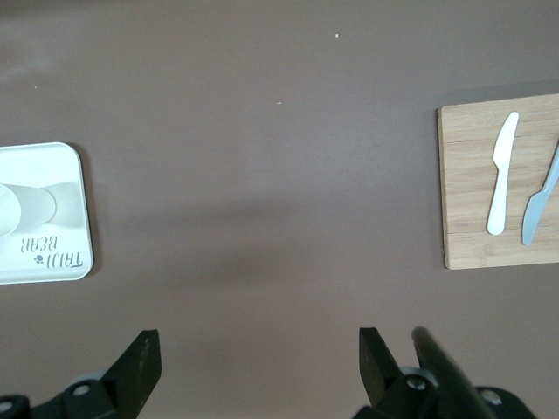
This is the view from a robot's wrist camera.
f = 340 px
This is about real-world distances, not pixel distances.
- Any idea how far the spot at pixel <322, 85> is from the spot at pixel <150, 388>? No need to be exact. Don't use digits.
- four hundred fifty-four millimetres
- Estimate the camera's range to the spot at pixel <272, 170>. No need to be exact. Don't use digits.
- five hundred twelve millimetres
- What's the length of the vector from the spot at pixel <69, 324> to the spot at pixel <133, 168>? No need to be exact. Don't use digits.
- two hundred eighty-six millimetres
